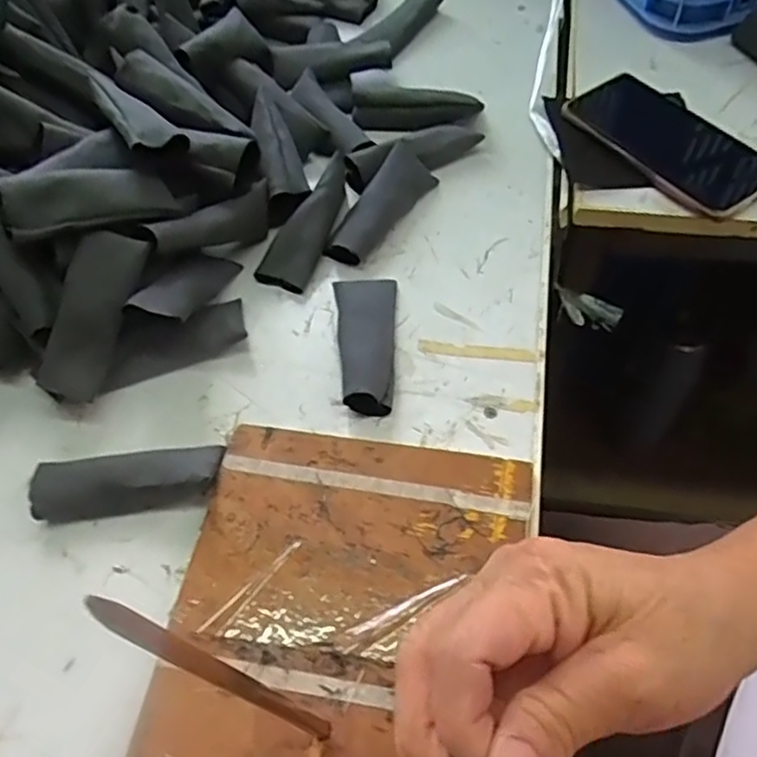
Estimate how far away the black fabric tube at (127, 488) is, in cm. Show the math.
Edge pixels: (29, 493), (217, 472)
Physical size ≈ 10.9 cm
Apparent size = √((217 − 29)² + (493 − 472)²) = 189 px
Focal length ≈ 680 px
Distance from the camera = focal length × physical size ÷ apparent size = 680 × 10.9 ÷ 189 = 39.2 cm
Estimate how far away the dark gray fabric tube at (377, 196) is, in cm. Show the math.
Edge pixels: (413, 146), (334, 259)
Physical size ≈ 10.1 cm
Apparent size = √((413 − 334)² + (259 − 146)²) = 138 px
Distance from the camera = focal length × physical size ÷ apparent size = 680 × 10.1 ÷ 138 = 49.8 cm
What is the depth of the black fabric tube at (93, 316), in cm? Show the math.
Edge pixels: (117, 234), (60, 398)
Physical size ≈ 10.7 cm
Apparent size = √((117 − 60)² + (398 − 234)²) = 174 px
Distance from the camera = focal length × physical size ÷ apparent size = 680 × 10.7 ÷ 174 = 41.8 cm
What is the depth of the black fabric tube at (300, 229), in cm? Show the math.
Edge pixels: (341, 153), (268, 284)
Physical size ≈ 10.7 cm
Apparent size = √((341 − 268)² + (284 − 153)²) = 150 px
Distance from the camera = focal length × physical size ÷ apparent size = 680 × 10.7 ÷ 150 = 48.5 cm
